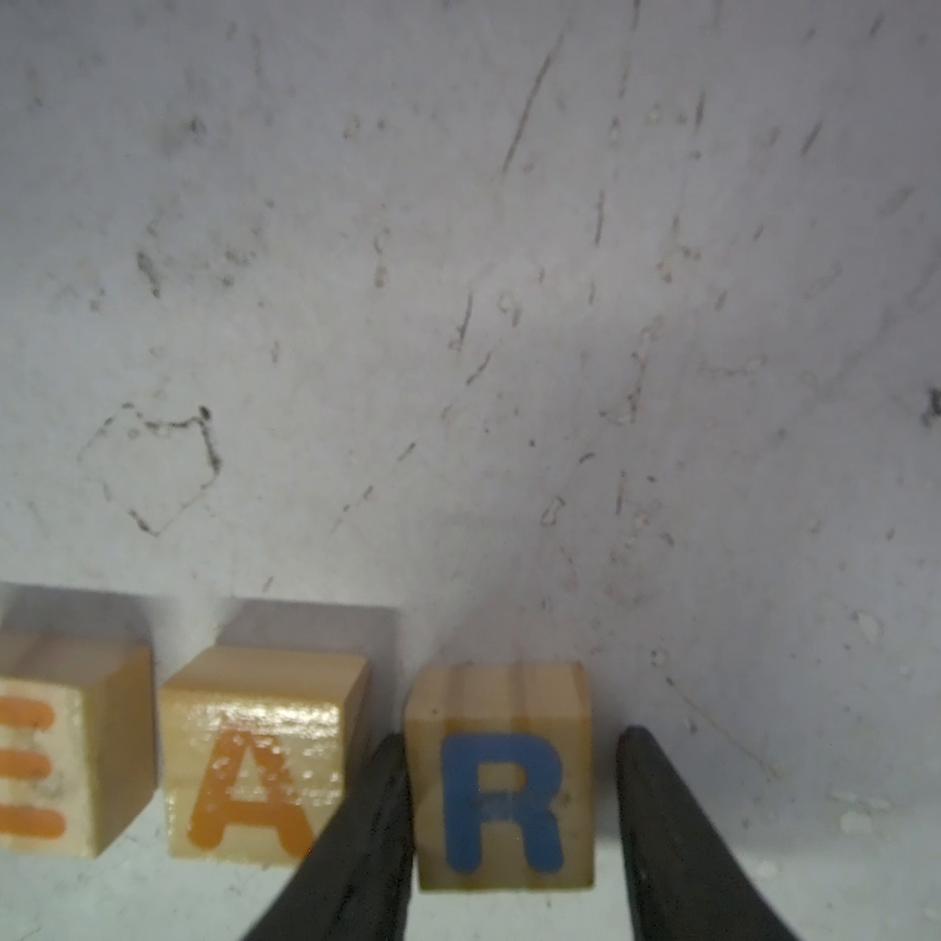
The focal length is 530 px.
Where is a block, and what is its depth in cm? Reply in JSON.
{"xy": [498, 723], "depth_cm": 8.2}
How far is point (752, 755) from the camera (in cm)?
9.7
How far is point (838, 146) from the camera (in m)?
0.082
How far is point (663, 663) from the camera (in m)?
0.095
